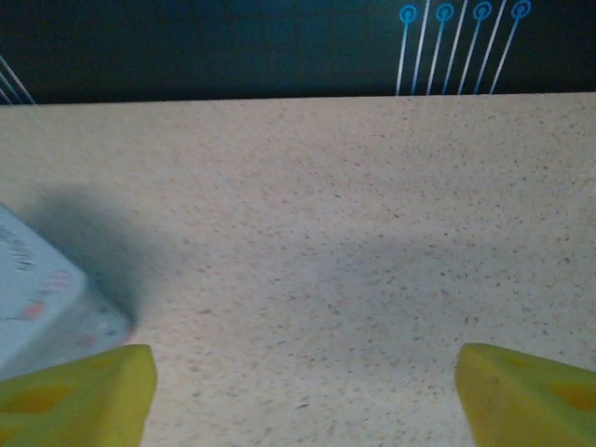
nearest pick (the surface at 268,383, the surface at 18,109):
The surface at 268,383
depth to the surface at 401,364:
24.9 centimeters
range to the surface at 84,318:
22.8 centimeters
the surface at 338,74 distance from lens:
44.3 centimeters
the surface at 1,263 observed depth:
23.4 centimeters
